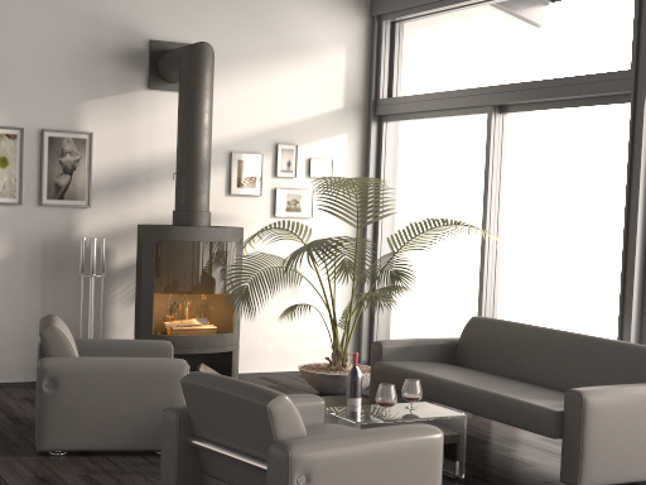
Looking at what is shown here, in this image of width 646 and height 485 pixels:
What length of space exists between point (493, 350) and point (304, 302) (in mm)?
2537

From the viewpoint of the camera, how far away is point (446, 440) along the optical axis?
5.95 m

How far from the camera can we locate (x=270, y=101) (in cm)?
933

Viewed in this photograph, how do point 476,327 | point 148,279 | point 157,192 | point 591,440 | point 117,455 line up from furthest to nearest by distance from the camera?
point 157,192, point 148,279, point 476,327, point 117,455, point 591,440

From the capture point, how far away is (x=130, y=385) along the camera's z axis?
6154mm

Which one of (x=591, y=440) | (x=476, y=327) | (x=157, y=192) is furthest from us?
(x=157, y=192)

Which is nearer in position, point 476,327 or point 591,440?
point 591,440

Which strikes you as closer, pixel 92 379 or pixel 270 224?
pixel 92 379

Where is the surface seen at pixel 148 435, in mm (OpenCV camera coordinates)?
(-977, 1076, 6191)

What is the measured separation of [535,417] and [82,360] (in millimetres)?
2481

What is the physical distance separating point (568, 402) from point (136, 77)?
451cm

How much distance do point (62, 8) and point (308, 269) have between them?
9.70 feet

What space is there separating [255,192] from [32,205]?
1868mm

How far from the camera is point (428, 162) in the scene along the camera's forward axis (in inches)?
399

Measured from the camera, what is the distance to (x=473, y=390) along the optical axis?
650cm

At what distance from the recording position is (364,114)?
9.77 metres

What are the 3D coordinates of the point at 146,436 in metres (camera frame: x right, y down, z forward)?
(-0.98, 1.08, 6.19)

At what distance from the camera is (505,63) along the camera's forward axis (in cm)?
1048

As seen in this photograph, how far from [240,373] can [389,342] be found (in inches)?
85.2

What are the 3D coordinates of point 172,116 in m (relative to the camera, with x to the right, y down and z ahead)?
(-1.21, -1.00, 8.92)

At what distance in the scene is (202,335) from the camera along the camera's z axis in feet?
27.4

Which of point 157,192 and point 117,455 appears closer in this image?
point 117,455

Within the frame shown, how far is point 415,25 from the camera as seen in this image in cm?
999
